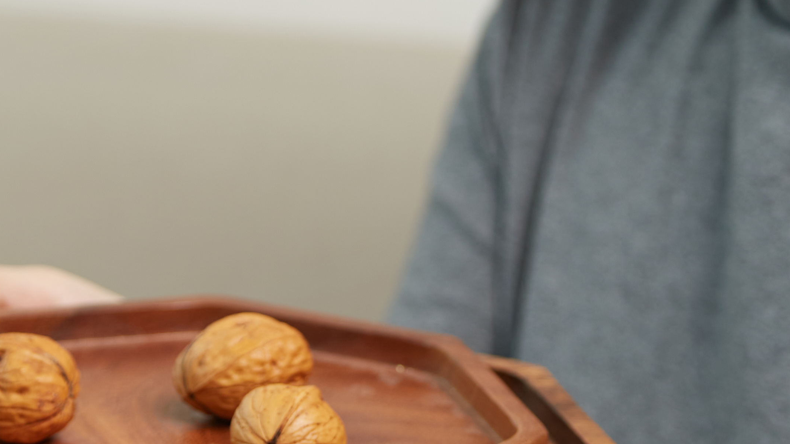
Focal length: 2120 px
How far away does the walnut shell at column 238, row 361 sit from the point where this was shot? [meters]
0.675 m.
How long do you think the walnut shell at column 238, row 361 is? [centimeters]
4.4 cm.
